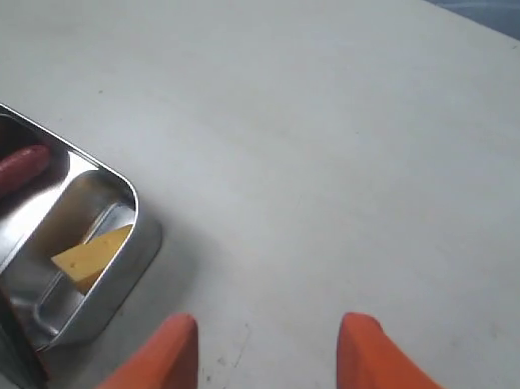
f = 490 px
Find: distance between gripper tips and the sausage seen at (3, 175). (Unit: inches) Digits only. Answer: 16.1
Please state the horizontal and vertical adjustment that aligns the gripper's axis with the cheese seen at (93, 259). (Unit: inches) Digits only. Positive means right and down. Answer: [-5.3, 3.5]
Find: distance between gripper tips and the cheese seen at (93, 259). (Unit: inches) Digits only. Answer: 11.6
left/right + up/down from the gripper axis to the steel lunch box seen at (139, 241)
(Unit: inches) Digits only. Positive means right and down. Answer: [-4.0, 3.1]
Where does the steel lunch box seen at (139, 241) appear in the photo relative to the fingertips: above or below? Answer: above
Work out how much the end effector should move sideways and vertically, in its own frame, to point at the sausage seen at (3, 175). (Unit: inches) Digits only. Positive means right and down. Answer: [-9.3, 1.8]
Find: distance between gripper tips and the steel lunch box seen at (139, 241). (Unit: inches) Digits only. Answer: 11.3
